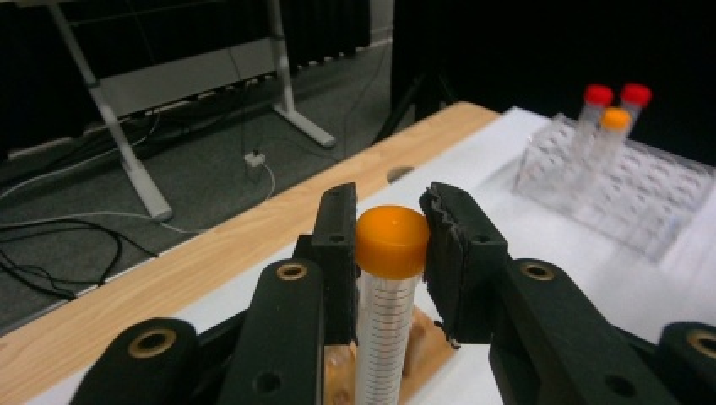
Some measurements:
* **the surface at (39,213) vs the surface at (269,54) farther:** surface at (269,54)
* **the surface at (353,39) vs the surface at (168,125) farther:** surface at (353,39)
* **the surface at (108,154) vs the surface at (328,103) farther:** surface at (328,103)
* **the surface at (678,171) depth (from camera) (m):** 0.3
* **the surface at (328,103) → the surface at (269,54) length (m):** 0.4
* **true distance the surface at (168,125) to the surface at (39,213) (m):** 0.7
